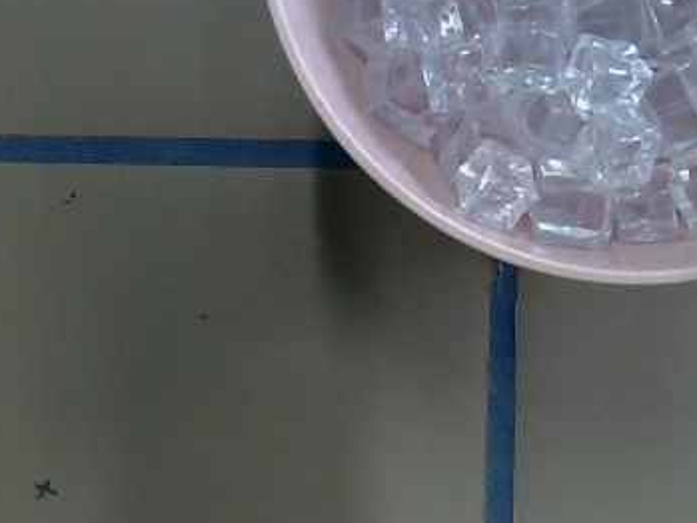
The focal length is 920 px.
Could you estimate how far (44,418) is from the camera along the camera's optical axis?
13.98 inches

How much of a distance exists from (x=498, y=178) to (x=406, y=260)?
0.071m

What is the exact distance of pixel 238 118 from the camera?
35.1 centimetres

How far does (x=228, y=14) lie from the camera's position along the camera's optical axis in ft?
1.158

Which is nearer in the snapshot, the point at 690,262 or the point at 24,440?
the point at 690,262

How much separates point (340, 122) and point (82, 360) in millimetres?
160

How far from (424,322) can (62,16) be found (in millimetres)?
176

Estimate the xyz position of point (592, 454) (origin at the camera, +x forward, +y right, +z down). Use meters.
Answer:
(0.328, 0.089, 0.070)

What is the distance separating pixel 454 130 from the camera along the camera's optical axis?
0.287 metres

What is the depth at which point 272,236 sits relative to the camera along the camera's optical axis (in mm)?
347

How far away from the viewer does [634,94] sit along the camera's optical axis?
271mm

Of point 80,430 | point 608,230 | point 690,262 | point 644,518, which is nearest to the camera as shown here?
point 690,262

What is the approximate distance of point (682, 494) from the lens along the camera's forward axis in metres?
0.323

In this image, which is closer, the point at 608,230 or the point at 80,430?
the point at 608,230

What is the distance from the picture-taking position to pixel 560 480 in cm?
32.9

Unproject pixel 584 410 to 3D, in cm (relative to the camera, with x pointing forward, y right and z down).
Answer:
(32.9, 8.6, 5.4)

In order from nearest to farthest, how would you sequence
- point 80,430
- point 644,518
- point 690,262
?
point 690,262
point 644,518
point 80,430

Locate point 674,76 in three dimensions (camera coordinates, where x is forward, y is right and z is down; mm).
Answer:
(272, 98, -56)

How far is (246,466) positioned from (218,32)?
160 mm

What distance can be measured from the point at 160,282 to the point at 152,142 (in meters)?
0.052

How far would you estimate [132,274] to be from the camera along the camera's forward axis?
353 millimetres

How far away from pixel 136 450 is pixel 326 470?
71 mm

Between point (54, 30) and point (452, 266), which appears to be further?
point (54, 30)
